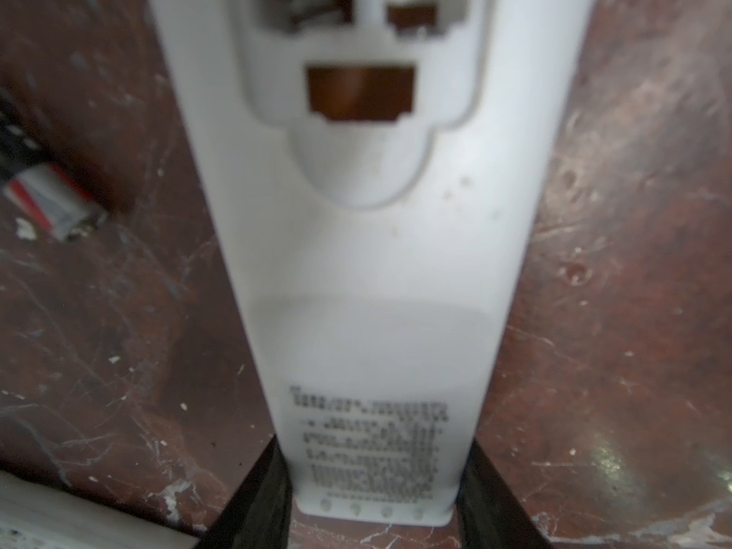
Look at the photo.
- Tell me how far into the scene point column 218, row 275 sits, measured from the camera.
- The depth is 0.076 meters.
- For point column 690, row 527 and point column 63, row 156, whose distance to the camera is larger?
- It would be point column 690, row 527.
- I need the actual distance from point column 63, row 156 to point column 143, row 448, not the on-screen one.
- It comes to 0.113 meters.
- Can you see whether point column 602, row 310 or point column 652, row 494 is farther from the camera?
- Point column 652, row 494.
